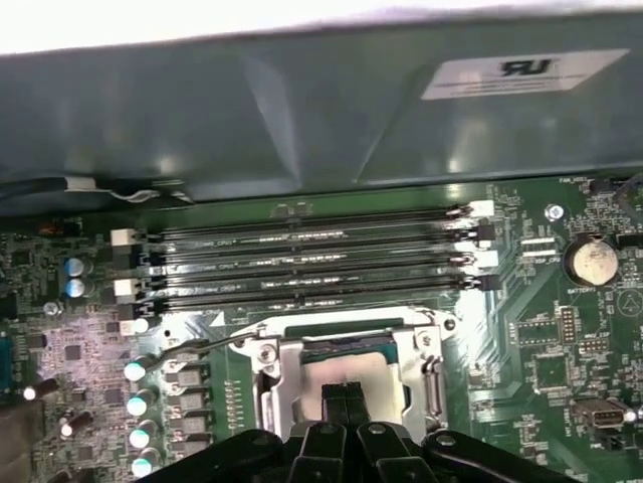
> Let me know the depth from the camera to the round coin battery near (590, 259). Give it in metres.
~0.175 metres
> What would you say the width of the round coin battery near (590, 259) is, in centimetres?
~2.3 centimetres
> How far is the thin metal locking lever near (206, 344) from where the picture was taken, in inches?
~7.0 inches
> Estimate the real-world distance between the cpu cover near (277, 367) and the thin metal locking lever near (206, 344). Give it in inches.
~1.3 inches
